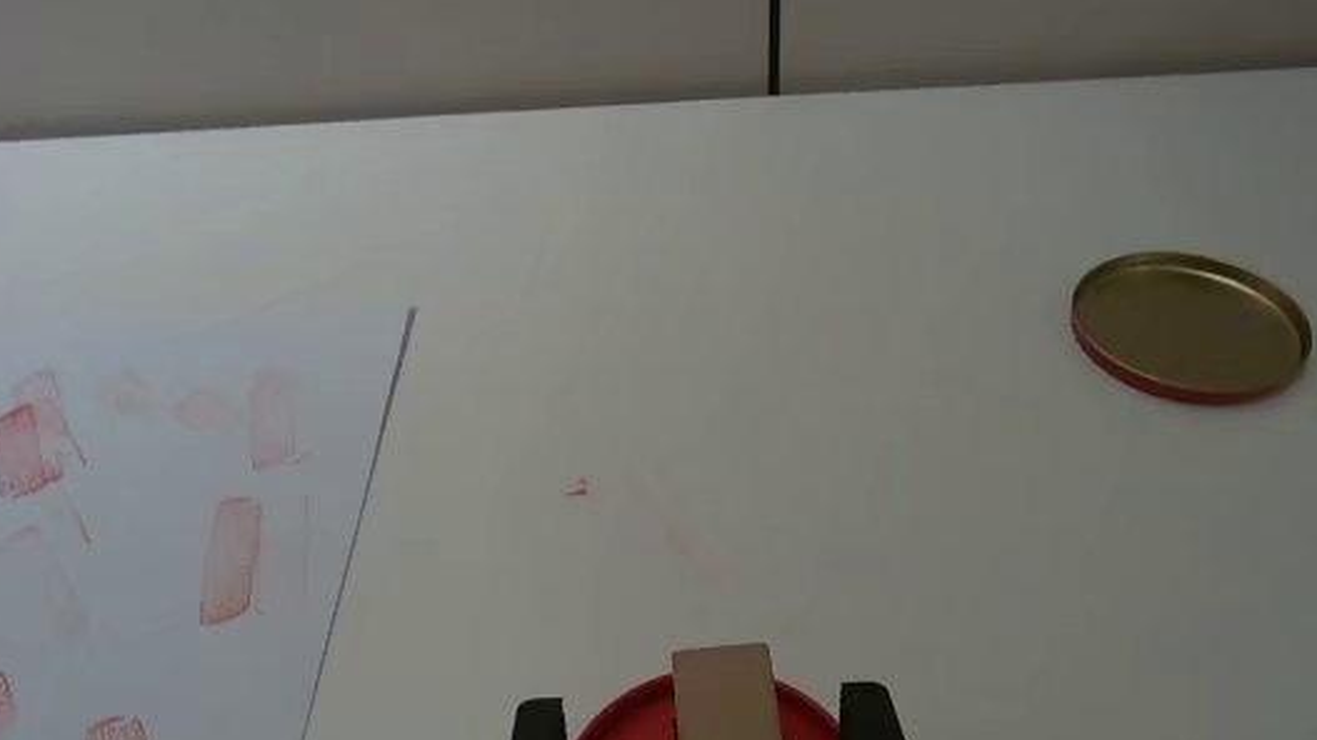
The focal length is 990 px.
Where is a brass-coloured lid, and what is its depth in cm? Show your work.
Pixel: (1190, 323)
Endpoints: (1073, 328), (1310, 328)
Span in the image = 1310 - 1073 = 237 px
Real span ~ 6.8 cm
Depth = focal length * real span / span in the image = 990 * 6.8 / 237 = 28.4 cm
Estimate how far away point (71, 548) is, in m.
0.26
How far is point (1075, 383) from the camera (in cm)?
27.8
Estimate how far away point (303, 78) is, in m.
0.38
